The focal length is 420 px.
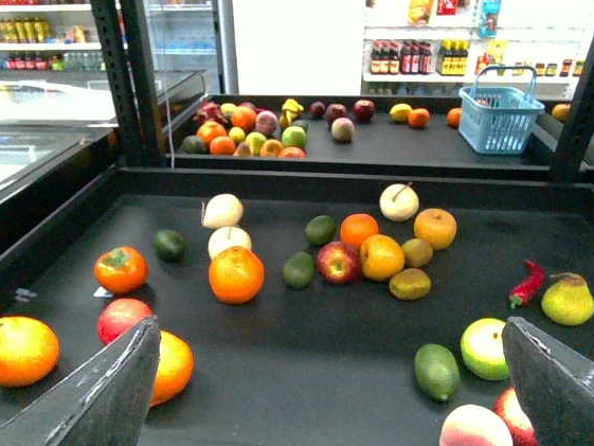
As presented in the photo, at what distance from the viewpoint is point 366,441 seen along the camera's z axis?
506 mm

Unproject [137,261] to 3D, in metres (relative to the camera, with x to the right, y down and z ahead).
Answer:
(-0.288, 0.069, 0.753)

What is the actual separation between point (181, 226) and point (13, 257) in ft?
1.106

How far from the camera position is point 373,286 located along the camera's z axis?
2.526 feet

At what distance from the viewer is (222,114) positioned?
163.7cm

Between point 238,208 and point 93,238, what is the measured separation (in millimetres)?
327

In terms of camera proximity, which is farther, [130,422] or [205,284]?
[205,284]

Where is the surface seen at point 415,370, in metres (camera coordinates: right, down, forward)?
(0.163, 0.203, 0.572)

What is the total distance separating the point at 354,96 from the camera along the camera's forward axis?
190.2 cm

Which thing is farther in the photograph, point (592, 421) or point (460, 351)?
point (460, 351)

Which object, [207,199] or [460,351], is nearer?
[460,351]

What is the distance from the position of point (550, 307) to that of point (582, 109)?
1.724 feet

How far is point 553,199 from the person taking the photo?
1.012 metres

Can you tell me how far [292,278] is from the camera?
753 millimetres

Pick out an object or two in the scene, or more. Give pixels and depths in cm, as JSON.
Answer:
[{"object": "bare deck", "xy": [303, 371], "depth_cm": 60.2}]

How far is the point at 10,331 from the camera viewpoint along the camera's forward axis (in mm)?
552

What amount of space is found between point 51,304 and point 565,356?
814 mm

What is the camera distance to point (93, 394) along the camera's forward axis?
0.071m
